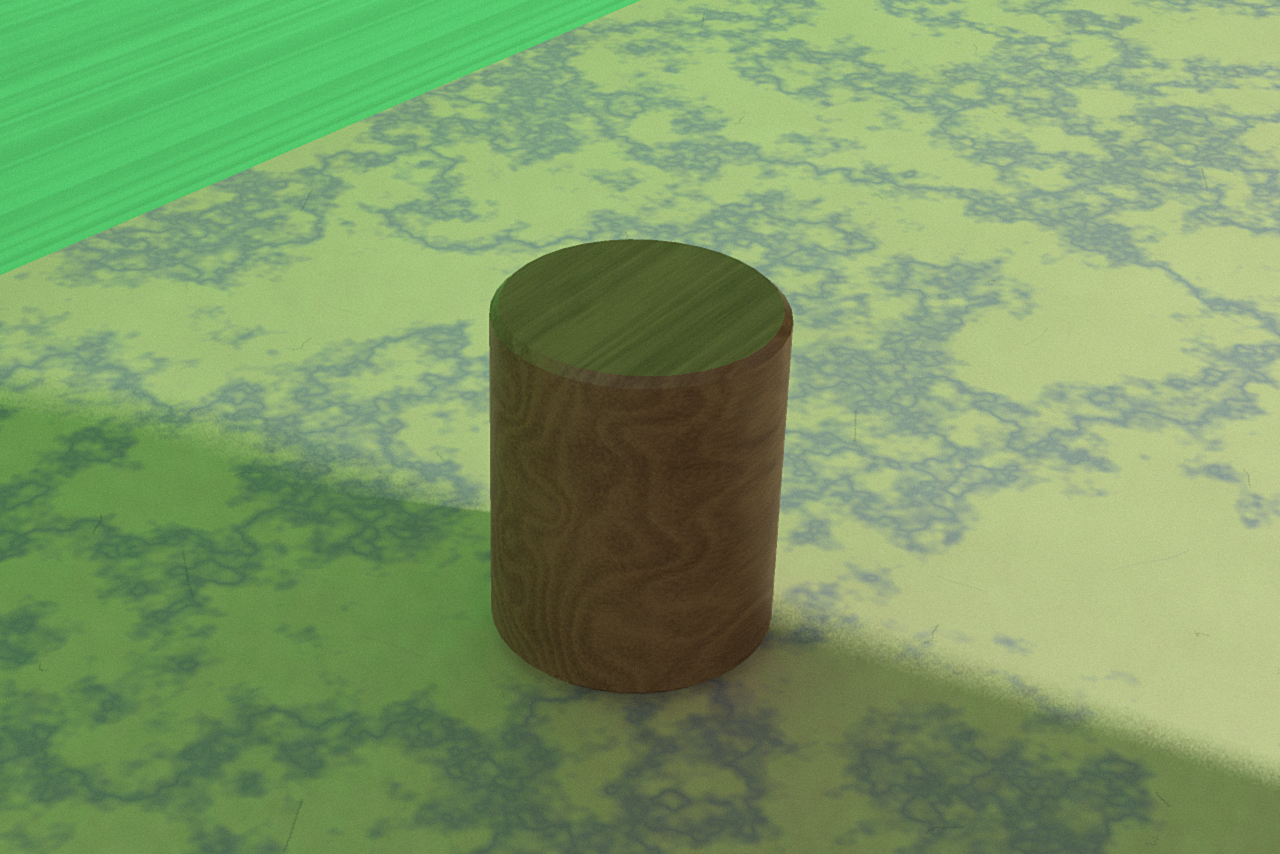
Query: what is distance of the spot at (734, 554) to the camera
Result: 35.8 cm
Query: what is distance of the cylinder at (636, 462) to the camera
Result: 34.1 cm
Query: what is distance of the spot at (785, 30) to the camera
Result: 61.6 cm
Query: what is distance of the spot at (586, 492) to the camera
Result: 34.6 cm
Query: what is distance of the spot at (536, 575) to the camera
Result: 35.9 cm
